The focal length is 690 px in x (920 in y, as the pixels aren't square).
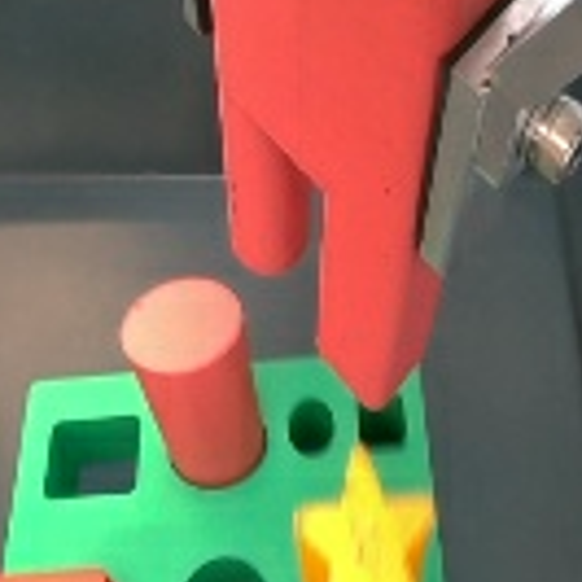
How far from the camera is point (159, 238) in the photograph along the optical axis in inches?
19.99

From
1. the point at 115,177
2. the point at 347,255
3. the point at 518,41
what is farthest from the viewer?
the point at 115,177

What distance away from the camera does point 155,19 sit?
43.2 centimetres

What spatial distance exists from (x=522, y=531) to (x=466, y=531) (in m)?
0.033

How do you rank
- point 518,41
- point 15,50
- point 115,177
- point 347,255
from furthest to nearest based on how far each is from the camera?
point 115,177 > point 15,50 > point 347,255 > point 518,41

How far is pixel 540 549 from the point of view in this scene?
402 millimetres

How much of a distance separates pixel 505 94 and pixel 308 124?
46 millimetres

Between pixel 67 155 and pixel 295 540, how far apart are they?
294 mm

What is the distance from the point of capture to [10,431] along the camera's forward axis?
0.453m

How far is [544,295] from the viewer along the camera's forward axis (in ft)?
1.531

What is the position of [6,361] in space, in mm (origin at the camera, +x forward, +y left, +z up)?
(475, 196, -36)

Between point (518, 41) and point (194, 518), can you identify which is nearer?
point (518, 41)

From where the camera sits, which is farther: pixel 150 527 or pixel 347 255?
pixel 150 527

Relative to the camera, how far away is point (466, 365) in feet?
1.480

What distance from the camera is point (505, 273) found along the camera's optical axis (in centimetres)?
47.6

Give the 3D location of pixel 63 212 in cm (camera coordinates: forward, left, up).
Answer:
(52.4, 17.5, 4.6)

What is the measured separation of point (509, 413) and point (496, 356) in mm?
31

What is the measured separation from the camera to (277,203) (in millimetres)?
178

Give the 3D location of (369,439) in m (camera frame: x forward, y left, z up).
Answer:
(0.429, -0.049, -0.069)

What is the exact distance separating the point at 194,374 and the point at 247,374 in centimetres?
3.7

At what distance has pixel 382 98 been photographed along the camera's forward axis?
119 millimetres

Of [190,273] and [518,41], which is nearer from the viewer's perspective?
[518,41]

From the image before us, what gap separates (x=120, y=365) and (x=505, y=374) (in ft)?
0.842
